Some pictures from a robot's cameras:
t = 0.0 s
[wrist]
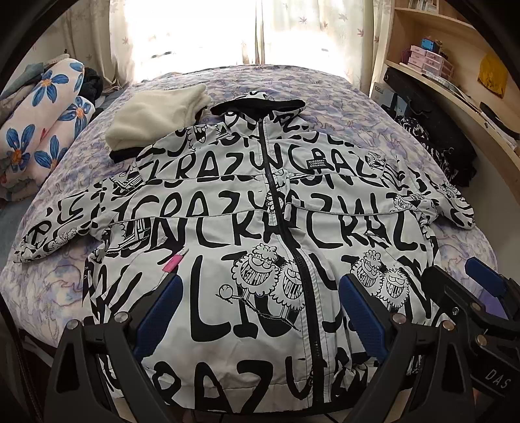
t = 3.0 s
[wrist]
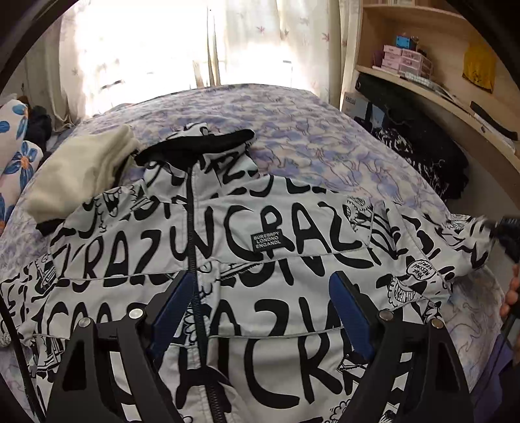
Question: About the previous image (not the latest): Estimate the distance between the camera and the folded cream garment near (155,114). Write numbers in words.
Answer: Eighteen inches

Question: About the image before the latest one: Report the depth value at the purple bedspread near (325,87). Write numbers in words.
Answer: Thirty-one inches

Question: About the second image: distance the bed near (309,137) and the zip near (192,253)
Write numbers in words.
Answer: Eighteen inches

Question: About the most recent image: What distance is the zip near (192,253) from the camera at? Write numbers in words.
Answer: Eleven inches

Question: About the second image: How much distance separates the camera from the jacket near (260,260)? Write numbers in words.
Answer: Eleven inches

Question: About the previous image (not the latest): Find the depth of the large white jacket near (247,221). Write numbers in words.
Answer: Thirteen inches

